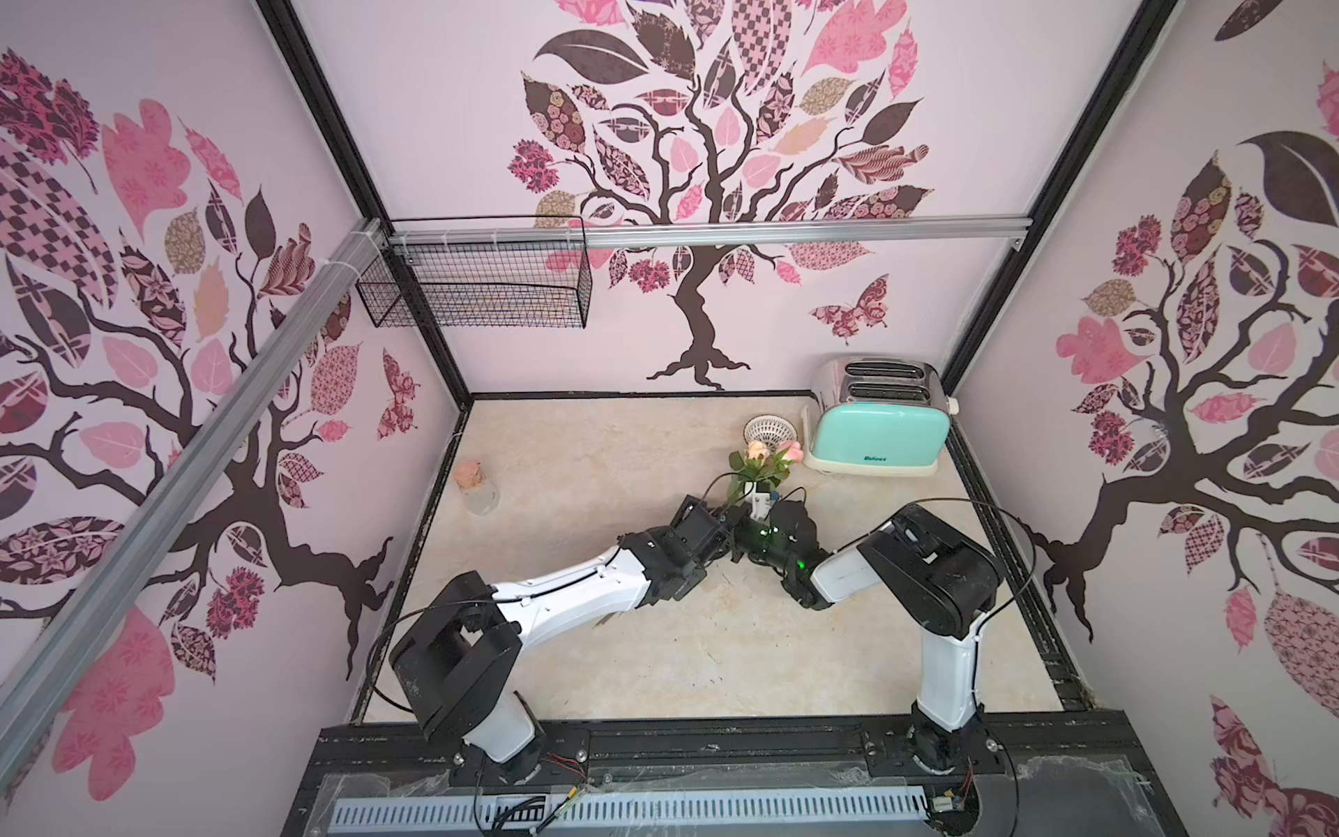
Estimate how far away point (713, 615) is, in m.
0.89
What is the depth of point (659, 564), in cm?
60.1
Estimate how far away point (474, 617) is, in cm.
48.9
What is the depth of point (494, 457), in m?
1.12
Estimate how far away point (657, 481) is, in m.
1.09
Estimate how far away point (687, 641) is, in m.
0.86
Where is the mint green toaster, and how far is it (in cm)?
(874, 426), 99.8 cm
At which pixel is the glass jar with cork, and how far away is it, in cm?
(480, 496), 99.1 cm
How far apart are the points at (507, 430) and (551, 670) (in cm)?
56.2
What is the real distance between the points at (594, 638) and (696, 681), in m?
0.19
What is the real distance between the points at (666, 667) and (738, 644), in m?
0.13
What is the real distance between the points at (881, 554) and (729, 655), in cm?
40.1
